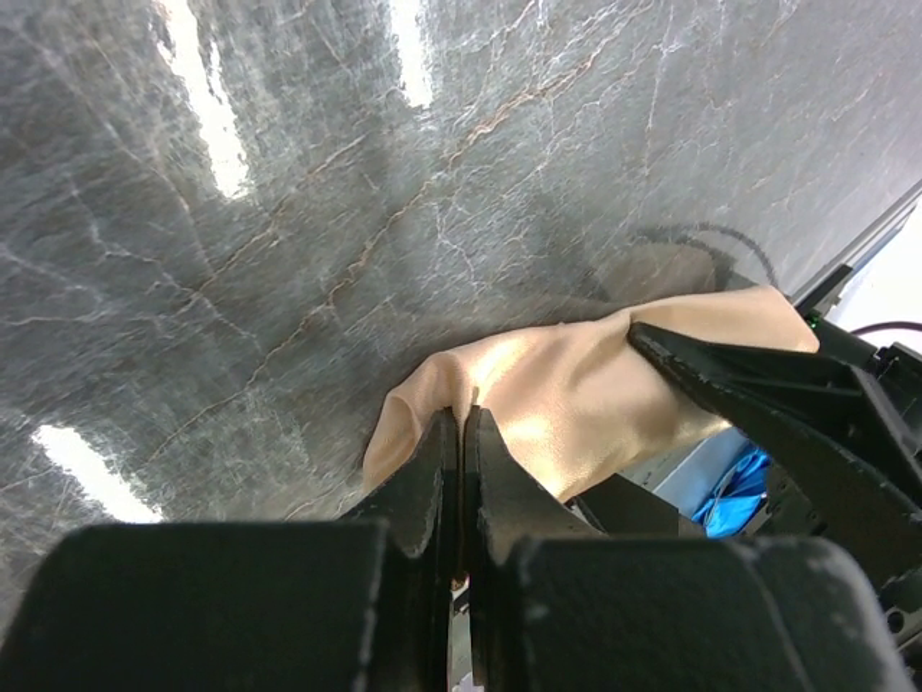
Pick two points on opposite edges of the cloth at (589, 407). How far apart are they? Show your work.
Actual size ≈ 5.4 cm
Edge pixels: (572, 323), (604, 479)
Apparent size = sqrt((604 - 572)^2 + (479 - 323)^2) = 159 px
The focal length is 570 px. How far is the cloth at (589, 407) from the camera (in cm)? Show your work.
Depth = focal length * actual size / apparent size = 570 * 5.4 / 159 = 19.4 cm
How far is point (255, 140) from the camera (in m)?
0.088
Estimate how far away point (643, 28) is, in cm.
13.6
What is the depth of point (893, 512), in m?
0.146
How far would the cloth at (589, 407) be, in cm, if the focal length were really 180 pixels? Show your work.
Depth = focal length * actual size / apparent size = 180 * 5.4 / 159 = 6.1 cm
